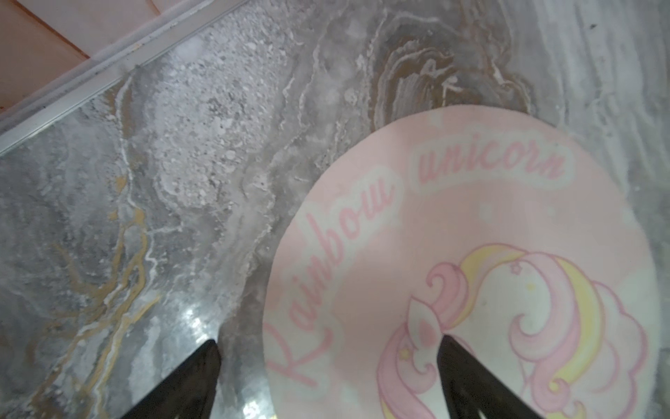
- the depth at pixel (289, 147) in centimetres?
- 10.0 centimetres
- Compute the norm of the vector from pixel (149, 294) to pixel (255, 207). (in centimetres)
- 5.3 centimetres
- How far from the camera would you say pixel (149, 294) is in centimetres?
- 9.5 centimetres
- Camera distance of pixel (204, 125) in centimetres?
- 9.8 centimetres
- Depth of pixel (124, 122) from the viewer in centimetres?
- 9.7 centimetres
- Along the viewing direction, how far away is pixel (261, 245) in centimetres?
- 9.8 centimetres
